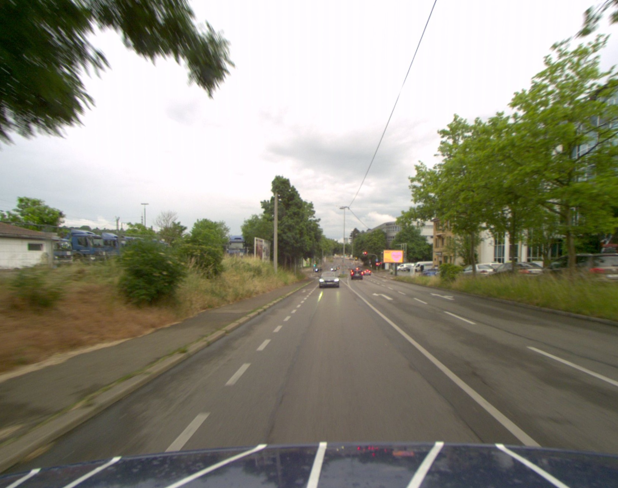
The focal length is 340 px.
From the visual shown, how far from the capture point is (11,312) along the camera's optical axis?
21.9ft

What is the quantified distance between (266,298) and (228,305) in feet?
14.8

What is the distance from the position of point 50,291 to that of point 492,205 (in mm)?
15837

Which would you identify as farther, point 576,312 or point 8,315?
point 576,312

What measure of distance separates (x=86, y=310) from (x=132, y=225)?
4987cm

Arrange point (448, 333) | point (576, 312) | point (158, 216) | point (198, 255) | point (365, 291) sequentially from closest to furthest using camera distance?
point (448, 333) → point (576, 312) → point (198, 255) → point (365, 291) → point (158, 216)

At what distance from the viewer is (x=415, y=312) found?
512 inches

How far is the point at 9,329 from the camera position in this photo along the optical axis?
6238 millimetres

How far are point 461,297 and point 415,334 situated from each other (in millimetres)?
13264

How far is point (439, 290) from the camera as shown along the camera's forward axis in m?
26.2

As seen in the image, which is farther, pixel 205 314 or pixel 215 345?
pixel 205 314

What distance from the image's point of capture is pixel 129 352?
6.82 metres

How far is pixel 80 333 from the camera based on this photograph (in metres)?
7.02

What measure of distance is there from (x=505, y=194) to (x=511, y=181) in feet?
9.64

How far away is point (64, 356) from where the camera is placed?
19.9ft

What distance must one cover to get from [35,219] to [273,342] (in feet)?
122

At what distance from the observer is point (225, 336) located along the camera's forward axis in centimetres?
846

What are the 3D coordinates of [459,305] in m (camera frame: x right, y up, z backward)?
(7.01, -2.86, -15.45)

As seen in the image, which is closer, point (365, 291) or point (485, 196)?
point (485, 196)

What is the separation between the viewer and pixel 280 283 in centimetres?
2897

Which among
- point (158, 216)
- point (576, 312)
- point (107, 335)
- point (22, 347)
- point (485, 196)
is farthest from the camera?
point (158, 216)

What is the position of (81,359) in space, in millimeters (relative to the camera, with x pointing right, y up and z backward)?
(-4026, -2063, -6153)

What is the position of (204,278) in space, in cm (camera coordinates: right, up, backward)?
(-478, -163, -1604)
